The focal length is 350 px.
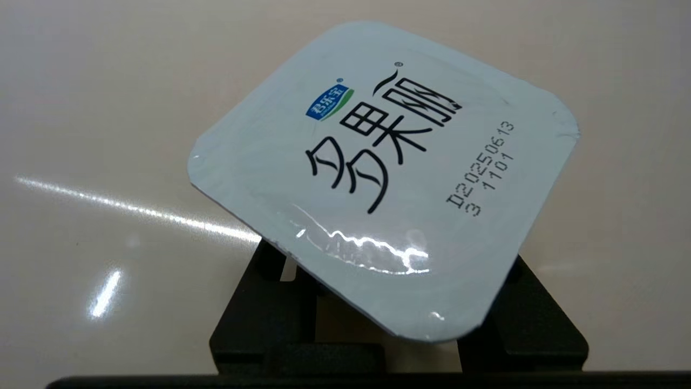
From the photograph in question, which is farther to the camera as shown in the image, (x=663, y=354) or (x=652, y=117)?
(x=652, y=117)

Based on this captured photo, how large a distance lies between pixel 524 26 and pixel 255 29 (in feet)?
0.39

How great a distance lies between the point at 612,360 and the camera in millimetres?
107

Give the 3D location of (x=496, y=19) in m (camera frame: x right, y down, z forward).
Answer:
(0.068, -0.080, 0.159)

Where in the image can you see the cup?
(378,179)

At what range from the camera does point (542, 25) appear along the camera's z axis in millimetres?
160

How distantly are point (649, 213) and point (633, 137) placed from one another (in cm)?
3.2

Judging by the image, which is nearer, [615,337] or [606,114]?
[615,337]

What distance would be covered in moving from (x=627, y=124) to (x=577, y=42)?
4.4 centimetres

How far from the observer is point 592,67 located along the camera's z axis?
15.2cm

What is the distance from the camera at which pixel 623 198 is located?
12.8 centimetres

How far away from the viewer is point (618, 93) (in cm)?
14.7

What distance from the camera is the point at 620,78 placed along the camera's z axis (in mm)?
151

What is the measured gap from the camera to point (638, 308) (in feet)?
0.37

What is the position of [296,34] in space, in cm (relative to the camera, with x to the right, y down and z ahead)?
(-2.0, -6.7, 14.6)

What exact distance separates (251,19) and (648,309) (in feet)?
0.59

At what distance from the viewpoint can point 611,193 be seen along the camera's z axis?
0.420 ft
